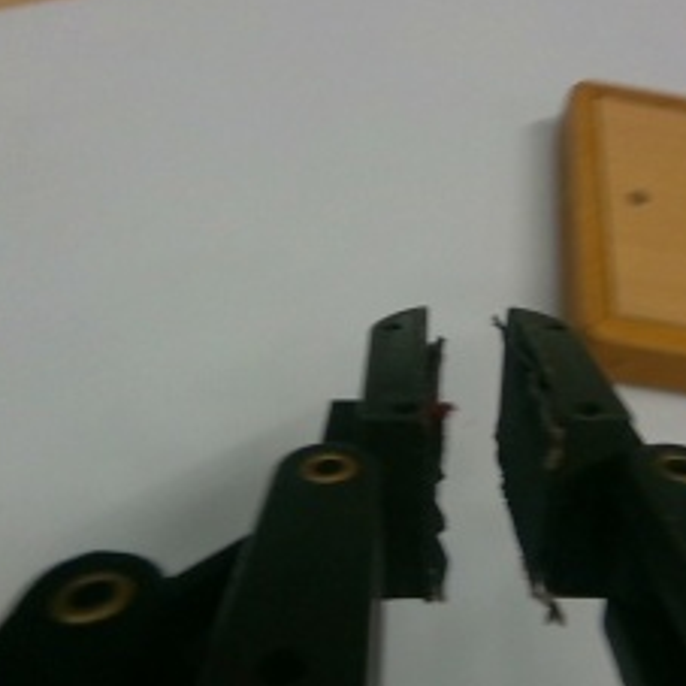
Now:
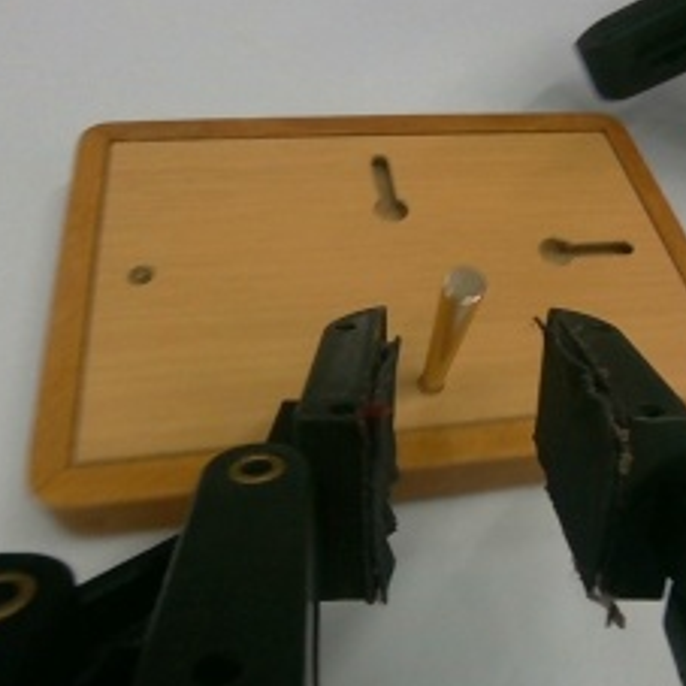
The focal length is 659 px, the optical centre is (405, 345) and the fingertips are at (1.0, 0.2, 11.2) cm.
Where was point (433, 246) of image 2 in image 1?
out of view
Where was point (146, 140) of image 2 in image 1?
[624, 100]
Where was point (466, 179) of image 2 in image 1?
out of view
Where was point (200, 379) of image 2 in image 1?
out of view
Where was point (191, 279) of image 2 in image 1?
[677, 209]
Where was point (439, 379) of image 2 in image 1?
out of view
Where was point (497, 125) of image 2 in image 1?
out of view
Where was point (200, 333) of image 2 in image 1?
out of view
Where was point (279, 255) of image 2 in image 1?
out of view
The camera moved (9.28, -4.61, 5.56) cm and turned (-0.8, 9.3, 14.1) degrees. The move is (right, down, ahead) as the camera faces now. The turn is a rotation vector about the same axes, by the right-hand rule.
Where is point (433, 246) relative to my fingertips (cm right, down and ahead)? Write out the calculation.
In image 1: out of view, so can't triangulate
Depth ≈ 18.1 cm
Right of the camera = (x - centre x) · depth / focal length = (433 - 405) · 18.1 / 659 = 0.8 cm
Down from the camera = (y - centre y) · depth / focal length = (246 - 345) · 18.1 / 659 = -2.7 cm
Offset = (right, down, depth) - fingertips = (0.8, -2.7, 18.1) - (1.0, 0.2, 11.2) = (-0.2, -2.9, 6.9) cm
Would closing now pinch that exact spot? no
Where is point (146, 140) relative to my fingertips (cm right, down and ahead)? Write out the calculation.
In image 1: (624, 100)
Lens distortion: small
With the camera's turn undone = (624, 100) rotated by (0.8, -9.3, -14.1) degrees = (448, 66)
Parallax in x = 448 - 146 = 302 px
Pixels from centre = 448 - 405 = 43 px
Depth = (focal length · move right - pixels from centre · move ahead) / parallax = (659 · 9.28 - 43 · 5.56) / 302 = (6115.52 - 239.08) / 302 = 5876.44 / 302 = 19.5 cm
Right of the camera = (x - centre x) · depth / focal length = (146 - 405) · 19.5 / 659 = -7.7 cm
Down from the camera = (y - centre y) · depth / focal length = (140 - 345) · 19.5 / 659 = -6.1 cm
Offset = (right, down, depth) - fingertips = (-7.7, -6.1, 19.5) - (1.0, 0.2, 11.2) = (-8.7, -6.3, 8.3) cm
Would closing now pinch that exact spot? no
